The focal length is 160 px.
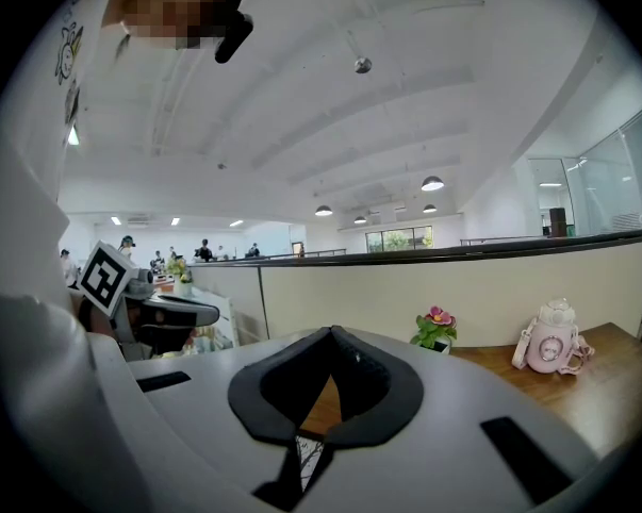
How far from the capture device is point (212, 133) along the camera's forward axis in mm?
2351

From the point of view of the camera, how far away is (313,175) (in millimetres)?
4382

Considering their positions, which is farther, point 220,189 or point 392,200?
point 392,200

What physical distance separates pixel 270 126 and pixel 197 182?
6.988ft

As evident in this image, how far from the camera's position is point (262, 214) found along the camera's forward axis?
14.724 feet

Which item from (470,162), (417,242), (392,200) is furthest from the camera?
(392,200)

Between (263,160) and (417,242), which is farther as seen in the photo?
(417,242)

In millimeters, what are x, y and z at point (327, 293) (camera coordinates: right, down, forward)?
(23, 136, 583)

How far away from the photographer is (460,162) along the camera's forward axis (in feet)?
9.814

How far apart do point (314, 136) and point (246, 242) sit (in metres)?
3.989

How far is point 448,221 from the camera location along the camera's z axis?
13.757 ft

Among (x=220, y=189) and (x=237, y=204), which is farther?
(x=237, y=204)

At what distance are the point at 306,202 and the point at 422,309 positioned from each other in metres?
5.528

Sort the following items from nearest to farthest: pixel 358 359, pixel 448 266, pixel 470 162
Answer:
pixel 358 359
pixel 448 266
pixel 470 162

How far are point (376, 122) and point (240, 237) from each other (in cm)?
515.9

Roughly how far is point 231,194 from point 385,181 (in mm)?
4552

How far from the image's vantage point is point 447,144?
8.535 ft

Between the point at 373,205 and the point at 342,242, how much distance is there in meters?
1.883

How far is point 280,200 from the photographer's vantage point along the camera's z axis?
4810mm

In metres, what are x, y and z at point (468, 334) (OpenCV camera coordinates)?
(0.403, 0.225, 0.317)

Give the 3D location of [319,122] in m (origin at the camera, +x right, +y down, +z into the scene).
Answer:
(-0.060, -2.664, 2.615)

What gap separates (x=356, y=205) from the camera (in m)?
6.239

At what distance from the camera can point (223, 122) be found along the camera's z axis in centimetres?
217.8
